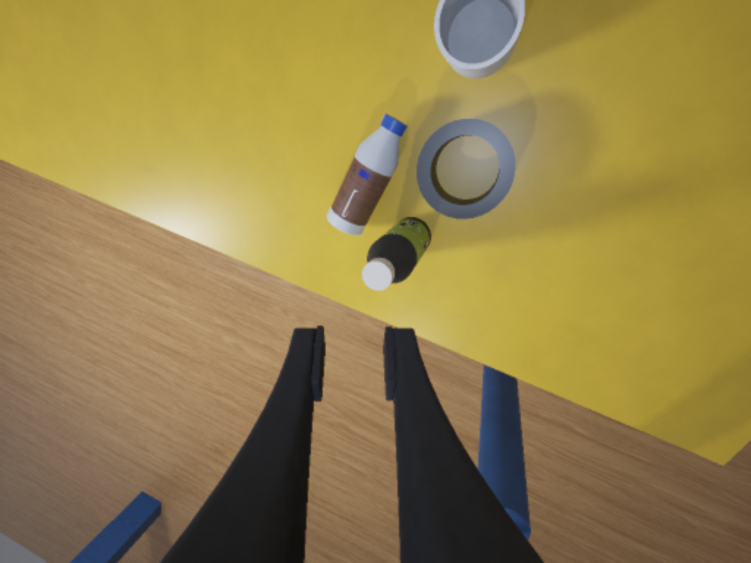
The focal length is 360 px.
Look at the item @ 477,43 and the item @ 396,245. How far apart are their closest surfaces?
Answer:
around 17.1 cm
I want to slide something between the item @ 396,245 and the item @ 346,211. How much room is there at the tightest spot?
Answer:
around 3.2 cm
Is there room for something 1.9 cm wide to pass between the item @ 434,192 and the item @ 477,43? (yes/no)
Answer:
yes
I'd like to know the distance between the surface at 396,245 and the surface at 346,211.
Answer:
around 11.1 cm
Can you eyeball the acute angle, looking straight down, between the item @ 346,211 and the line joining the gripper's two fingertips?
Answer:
around 63°
